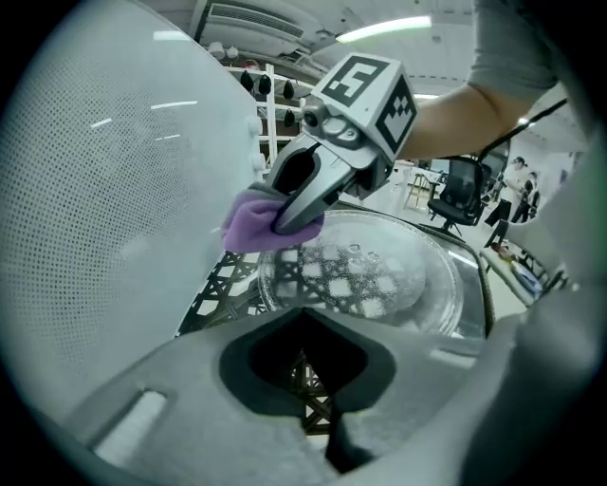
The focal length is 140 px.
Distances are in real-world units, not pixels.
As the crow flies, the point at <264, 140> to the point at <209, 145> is 1918 millimetres.
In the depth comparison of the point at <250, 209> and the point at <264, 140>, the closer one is the point at <250, 209>.
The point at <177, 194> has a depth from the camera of 96 millimetres.
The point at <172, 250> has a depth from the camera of 92 millimetres.
